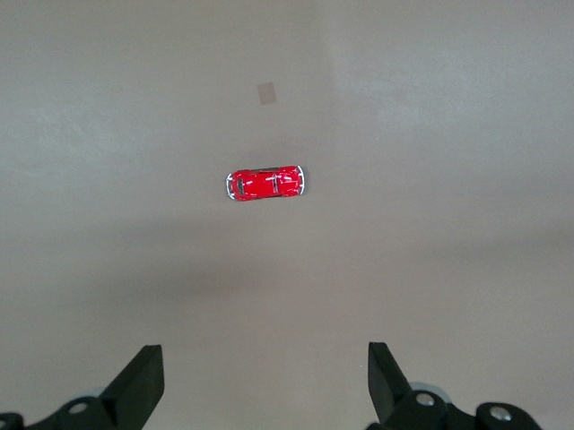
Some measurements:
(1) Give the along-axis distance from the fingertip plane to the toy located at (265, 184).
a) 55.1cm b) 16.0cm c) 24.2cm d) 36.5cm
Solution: d) 36.5cm
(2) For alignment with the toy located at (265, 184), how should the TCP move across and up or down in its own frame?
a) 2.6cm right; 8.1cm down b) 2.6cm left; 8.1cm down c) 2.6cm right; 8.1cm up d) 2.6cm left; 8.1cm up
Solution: d) 2.6cm left; 8.1cm up
